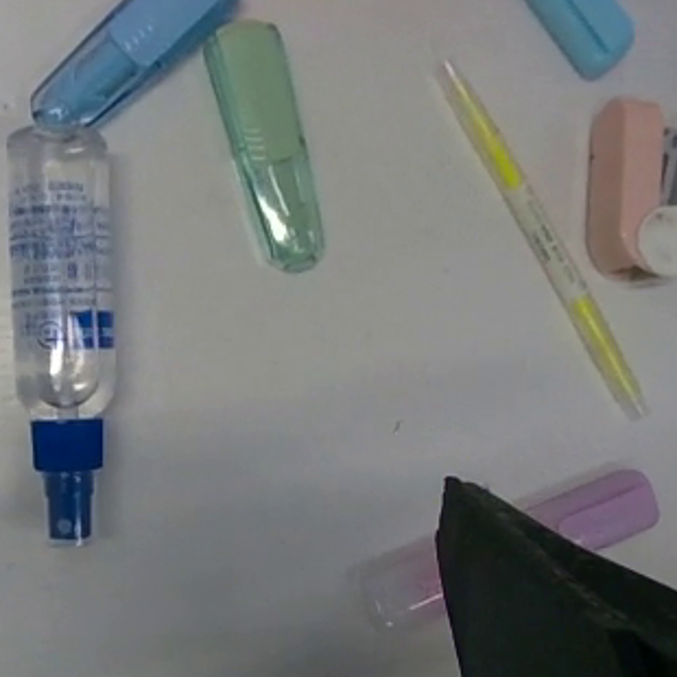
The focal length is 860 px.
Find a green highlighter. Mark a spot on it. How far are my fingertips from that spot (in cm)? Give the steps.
Where the fingertips would meet: pixel (198, 495), depth ≈ 14.9 cm
Green highlighter: pixel (245, 57), depth ≈ 28.8 cm
Forward = object depth - fingertip depth = 28.8 - 14.9 = 13.9 cm
Right of the fingertips ≈ 1.0 cm
Down from the fingertips ≈ -13.1 cm
Distance = √(forward² + right² + down²) = √(13.9² + 1.0² + (-13.1)²) = 19.1 cm
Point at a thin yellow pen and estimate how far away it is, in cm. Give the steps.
Location: (566, 280)
Edges: (444, 62), (642, 416)
Span in pixels = √((642 - 444)² + (416 - 62)²) = 406 px
Actual span ≈ 15.4 cm
Depth = focal length · actual span / span in pixels = 860 · 15.4 / 406 = 32.6 cm
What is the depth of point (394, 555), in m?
0.310
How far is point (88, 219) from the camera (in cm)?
26.6
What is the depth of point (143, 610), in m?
0.292
